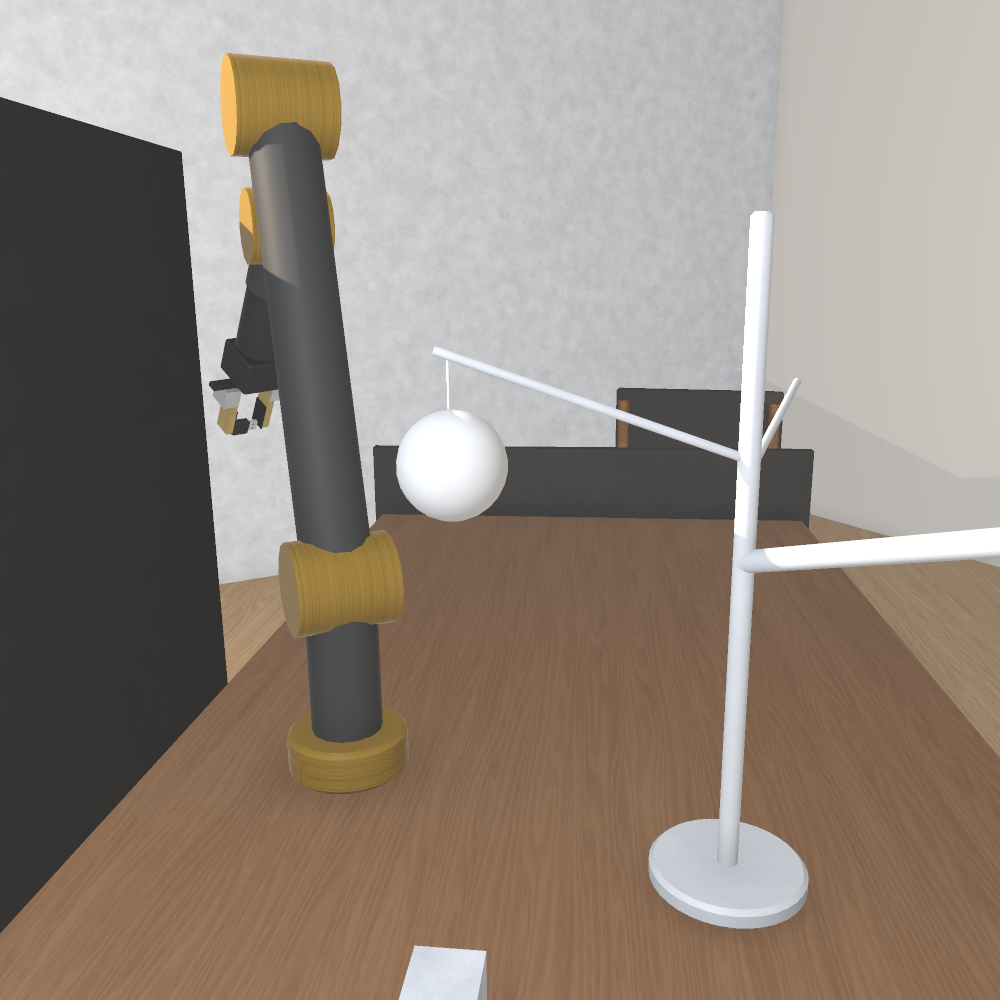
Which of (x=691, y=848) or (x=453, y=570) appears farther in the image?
(x=453, y=570)

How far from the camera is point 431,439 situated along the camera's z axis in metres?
0.504

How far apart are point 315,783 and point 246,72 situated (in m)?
0.540

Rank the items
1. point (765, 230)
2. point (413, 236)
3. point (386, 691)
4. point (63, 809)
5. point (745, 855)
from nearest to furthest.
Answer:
point (765, 230)
point (745, 855)
point (386, 691)
point (63, 809)
point (413, 236)

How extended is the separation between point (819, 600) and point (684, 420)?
128.9cm

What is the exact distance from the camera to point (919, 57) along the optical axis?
3.663m

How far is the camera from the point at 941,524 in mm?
3832

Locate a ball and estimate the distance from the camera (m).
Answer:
[451, 465], 0.500 m

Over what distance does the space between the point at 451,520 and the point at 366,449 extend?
10.553ft

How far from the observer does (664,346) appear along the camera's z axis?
169.43 inches

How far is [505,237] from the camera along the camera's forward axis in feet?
12.461

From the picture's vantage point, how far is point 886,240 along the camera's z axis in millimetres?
3899

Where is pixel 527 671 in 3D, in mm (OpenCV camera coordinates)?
(28, 174, 925)

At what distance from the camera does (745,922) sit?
0.552 meters

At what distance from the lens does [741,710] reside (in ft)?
1.864

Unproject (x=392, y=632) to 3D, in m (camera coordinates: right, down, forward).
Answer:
(-0.121, 0.149, 1.032)

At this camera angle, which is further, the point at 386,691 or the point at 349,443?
the point at 386,691

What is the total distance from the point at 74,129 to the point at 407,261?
2501 millimetres
